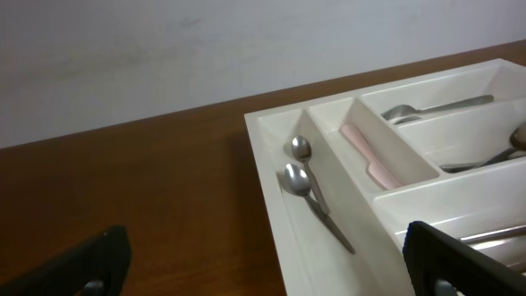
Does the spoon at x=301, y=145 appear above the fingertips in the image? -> yes
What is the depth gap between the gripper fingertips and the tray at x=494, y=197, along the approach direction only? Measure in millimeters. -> 162 mm
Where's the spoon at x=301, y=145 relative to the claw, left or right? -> right
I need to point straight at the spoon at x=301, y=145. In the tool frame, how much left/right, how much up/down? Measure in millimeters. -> right: 44 mm, down: 118 mm
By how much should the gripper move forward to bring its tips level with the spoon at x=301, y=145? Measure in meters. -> 0.286 m
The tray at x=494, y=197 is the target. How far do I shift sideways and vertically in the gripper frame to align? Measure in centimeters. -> right: 22.7 cm, down: 11.1 cm
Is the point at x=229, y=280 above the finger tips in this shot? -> no
